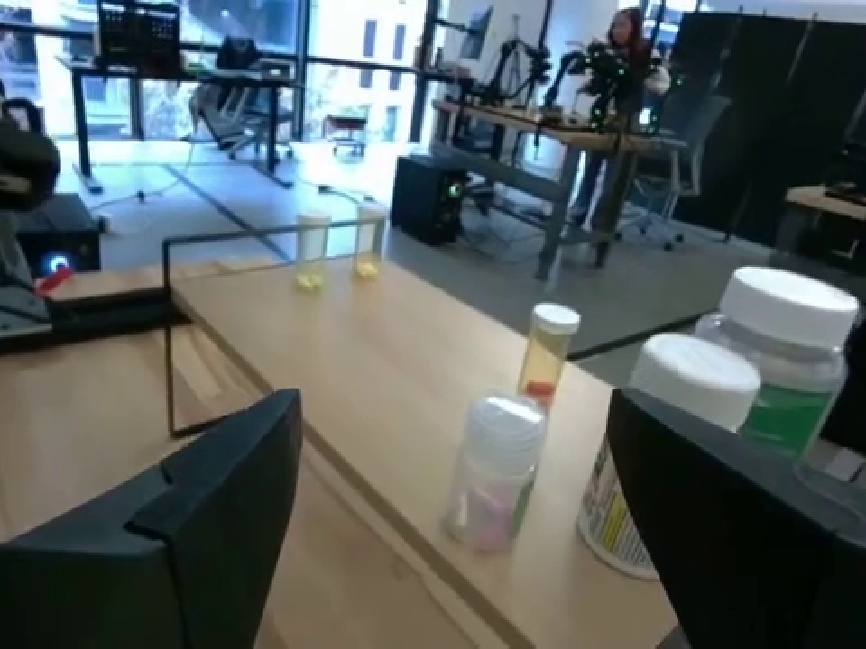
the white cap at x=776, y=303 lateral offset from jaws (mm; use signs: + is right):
138
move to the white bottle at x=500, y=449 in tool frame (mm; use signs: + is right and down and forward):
(23, 76, 106)
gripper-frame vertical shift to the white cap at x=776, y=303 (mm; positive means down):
22
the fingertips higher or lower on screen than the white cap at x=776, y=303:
lower
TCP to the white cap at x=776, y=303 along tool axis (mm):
131
